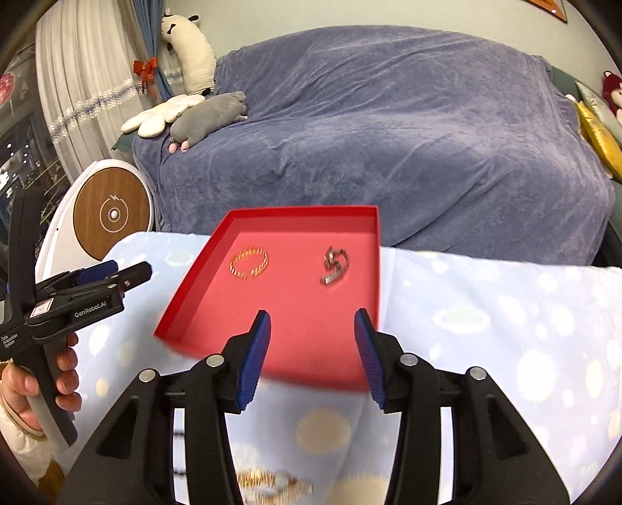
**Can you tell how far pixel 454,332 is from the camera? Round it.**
Roughly 22cm

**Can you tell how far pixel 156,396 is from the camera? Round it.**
Roughly 5cm

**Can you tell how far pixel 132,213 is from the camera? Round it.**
Roughly 92cm

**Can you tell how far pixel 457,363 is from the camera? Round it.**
Roughly 19cm

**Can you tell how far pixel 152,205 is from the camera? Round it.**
Roughly 103cm

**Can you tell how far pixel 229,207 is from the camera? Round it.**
Roughly 94cm

